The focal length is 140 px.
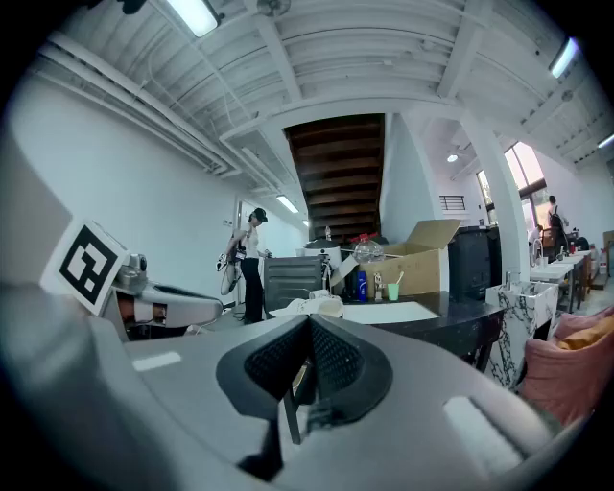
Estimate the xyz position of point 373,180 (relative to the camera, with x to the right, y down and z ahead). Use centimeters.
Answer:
(96.3, -92.5, 196.7)

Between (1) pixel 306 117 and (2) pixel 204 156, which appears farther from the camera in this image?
(2) pixel 204 156

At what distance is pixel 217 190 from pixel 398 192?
2.75 metres

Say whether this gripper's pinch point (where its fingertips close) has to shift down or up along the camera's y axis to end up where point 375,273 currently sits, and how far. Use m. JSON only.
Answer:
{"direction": "down", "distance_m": 0.141}

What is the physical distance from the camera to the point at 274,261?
1192 mm

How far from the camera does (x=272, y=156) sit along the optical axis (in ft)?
7.18

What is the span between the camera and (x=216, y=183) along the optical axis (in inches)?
82.94

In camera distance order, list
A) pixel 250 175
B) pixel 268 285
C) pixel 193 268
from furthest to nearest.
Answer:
pixel 250 175 > pixel 193 268 > pixel 268 285

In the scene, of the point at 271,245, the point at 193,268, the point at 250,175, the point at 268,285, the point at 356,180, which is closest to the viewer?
the point at 268,285

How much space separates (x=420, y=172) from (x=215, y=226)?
2768mm

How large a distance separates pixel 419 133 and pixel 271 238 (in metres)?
3.54

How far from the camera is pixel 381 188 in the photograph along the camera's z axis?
79.88 inches

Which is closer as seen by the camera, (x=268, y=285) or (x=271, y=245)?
(x=268, y=285)

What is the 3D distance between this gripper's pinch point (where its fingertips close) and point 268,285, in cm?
117.3

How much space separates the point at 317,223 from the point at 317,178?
91.6 cm

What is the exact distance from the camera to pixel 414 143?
104.8 cm

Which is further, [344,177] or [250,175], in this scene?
[250,175]

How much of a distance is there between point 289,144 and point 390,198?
1.61 meters

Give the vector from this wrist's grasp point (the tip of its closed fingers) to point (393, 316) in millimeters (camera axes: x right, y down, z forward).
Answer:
(383, 279, 443)

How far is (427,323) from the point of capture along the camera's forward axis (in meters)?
0.42

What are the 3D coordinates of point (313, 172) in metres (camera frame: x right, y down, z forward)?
(0.059, -1.032, 1.996)

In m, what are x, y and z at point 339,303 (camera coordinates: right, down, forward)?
(0.138, 0.281, 0.630)

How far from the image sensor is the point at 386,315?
0.57m

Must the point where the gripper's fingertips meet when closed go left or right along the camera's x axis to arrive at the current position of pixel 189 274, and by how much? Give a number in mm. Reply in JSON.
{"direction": "left", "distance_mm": 1578}

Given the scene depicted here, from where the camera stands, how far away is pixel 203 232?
1868 mm

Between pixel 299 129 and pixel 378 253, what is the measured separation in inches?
70.44

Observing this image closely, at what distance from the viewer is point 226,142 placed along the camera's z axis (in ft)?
4.87
